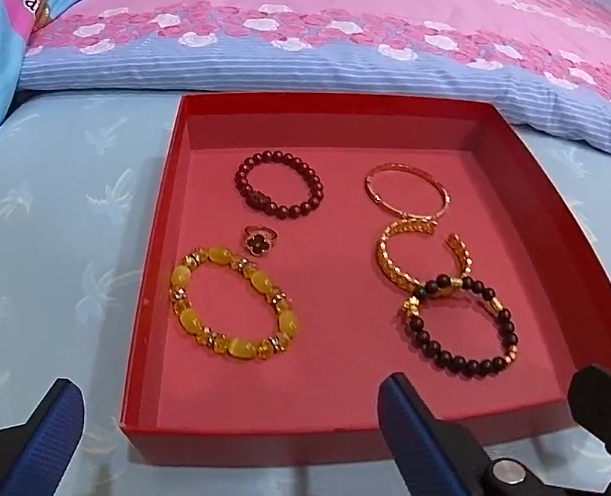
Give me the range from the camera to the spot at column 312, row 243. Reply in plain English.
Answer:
The distance from the camera to the spot at column 312, row 243 is 281 mm.
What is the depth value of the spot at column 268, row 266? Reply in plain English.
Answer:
The estimated depth of the spot at column 268, row 266 from the camera is 266 mm.
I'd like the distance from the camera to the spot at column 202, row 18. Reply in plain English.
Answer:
The distance from the camera to the spot at column 202, row 18 is 443 mm.
